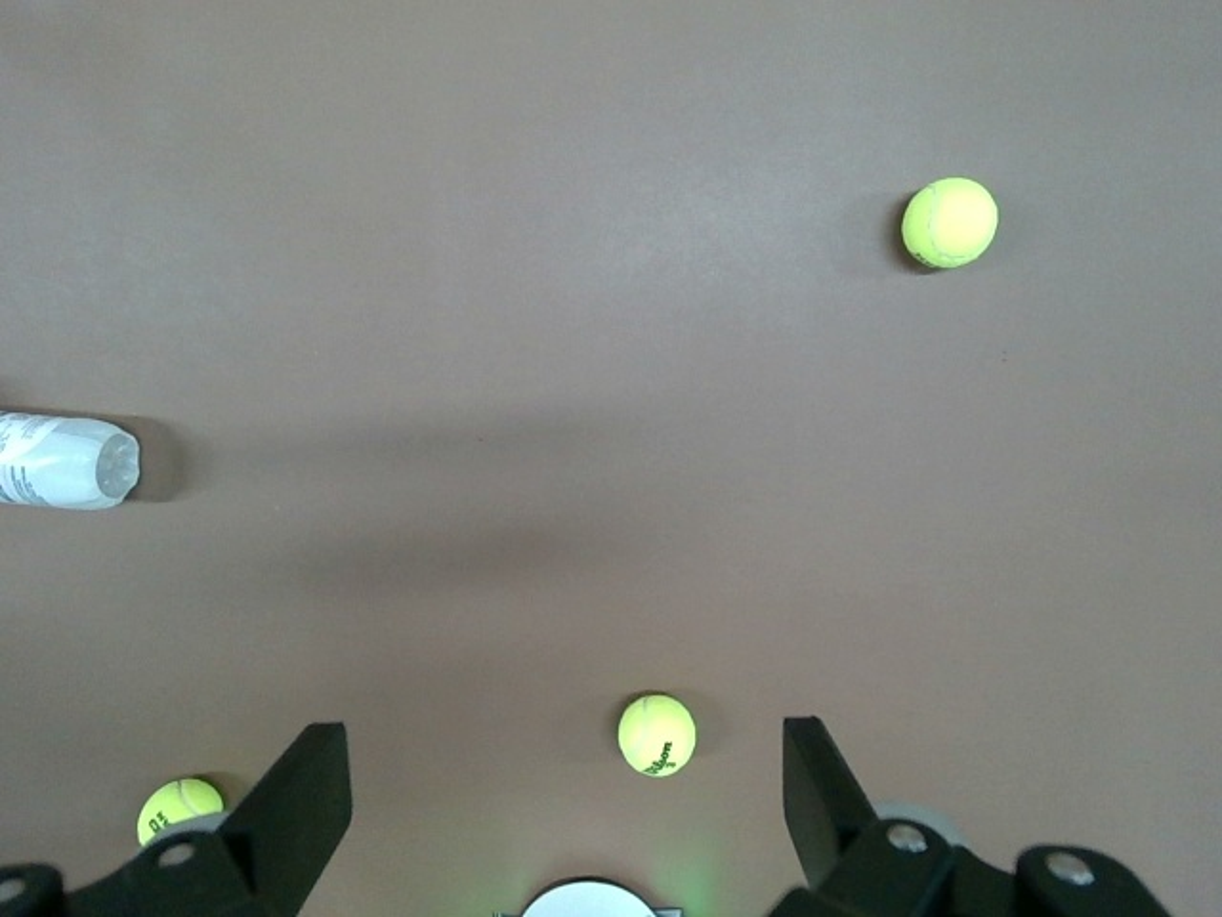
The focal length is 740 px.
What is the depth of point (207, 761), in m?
0.703
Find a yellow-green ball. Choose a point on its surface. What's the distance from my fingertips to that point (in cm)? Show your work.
Where the fingertips would meet: pixel (567, 730), depth ~ 16.4 cm
Yellow-green ball: pixel (948, 228), depth ~ 54.1 cm
Ahead = object depth - fingertip depth = 54.1 - 16.4 = 37.7 cm
Right of the fingertips ~ 25.6 cm
Down from the fingertips ~ -23.2 cm
Total distance = sqrt(ahead**2 + right**2 + down**2) = sqrt(37.7**2 + 25.6**2 + (-23.2)**2) = 51.1 cm
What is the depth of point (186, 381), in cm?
62.3
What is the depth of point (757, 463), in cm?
63.6
